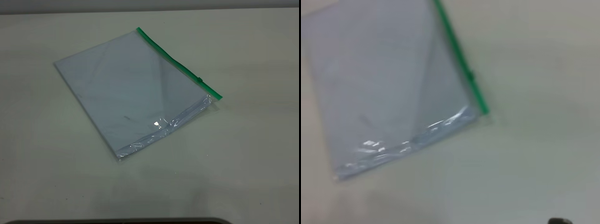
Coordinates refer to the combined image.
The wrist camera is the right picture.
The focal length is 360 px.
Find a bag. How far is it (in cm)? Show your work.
Position in the image: (390, 89)
Edges: (317, 99), (459, 44)
Size in pixels = √((459 - 317)² + (99 - 44)²) = 152 px
True size ≈ 22.8 cm
Distance from the camera = focal length × true size / size in pixels = 360 × 22.8 / 152 = 54.0 cm
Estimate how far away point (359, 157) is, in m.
0.50
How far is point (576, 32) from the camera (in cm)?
52.0
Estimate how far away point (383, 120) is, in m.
0.52
